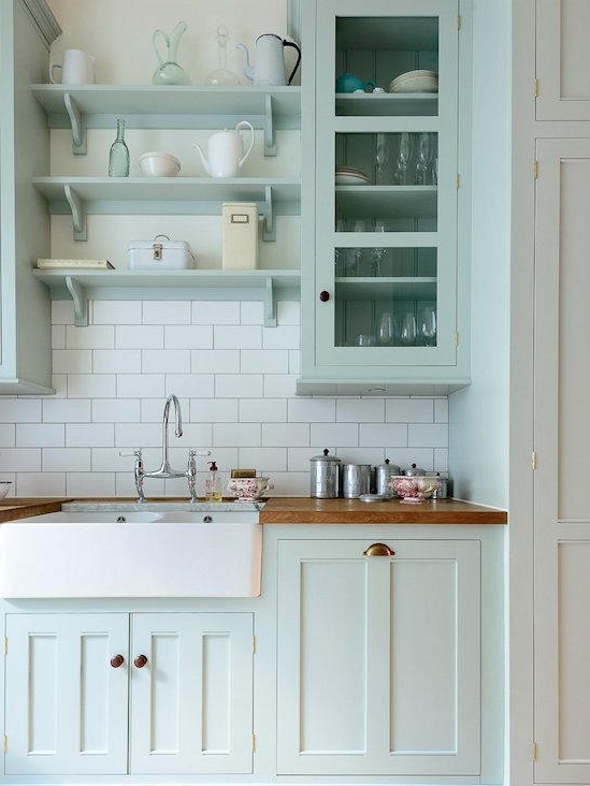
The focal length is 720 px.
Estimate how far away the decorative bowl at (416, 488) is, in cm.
240.6
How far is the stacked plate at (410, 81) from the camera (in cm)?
249.6
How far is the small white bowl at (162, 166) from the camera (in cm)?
260.2
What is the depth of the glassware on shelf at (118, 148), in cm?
265.2
